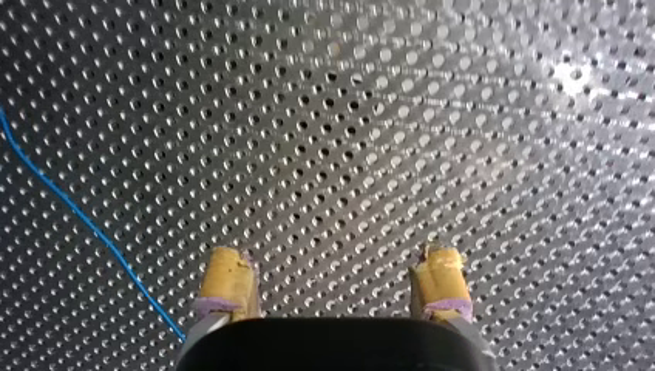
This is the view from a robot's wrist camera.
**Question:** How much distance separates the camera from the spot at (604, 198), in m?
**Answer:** 0.370 m

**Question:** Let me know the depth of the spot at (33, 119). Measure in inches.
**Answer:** 15.8 in

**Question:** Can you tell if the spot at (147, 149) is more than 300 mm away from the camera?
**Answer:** Yes

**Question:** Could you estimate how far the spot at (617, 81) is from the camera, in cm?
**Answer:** 34.2 cm

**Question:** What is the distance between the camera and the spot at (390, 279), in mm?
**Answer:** 412 mm

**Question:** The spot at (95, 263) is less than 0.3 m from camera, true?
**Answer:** No

